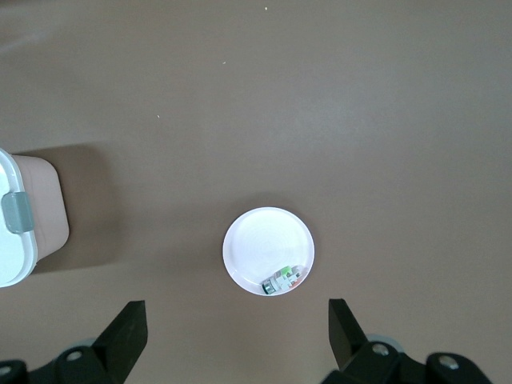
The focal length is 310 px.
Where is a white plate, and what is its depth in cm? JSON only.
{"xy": [267, 240], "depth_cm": 63.3}
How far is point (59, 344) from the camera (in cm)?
67.9
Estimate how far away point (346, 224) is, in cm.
62.8
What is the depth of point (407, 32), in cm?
58.2
